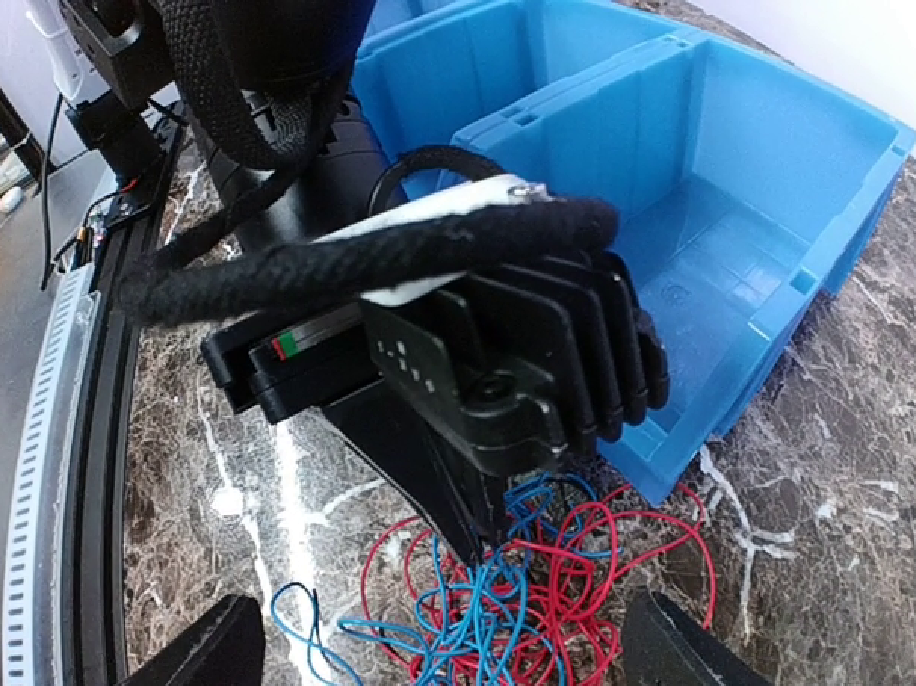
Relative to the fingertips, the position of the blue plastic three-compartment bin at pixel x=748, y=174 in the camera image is higher.
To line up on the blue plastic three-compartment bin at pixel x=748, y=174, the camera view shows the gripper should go up.
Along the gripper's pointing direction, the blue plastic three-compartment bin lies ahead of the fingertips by 258mm.
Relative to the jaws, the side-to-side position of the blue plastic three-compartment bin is 207mm right.
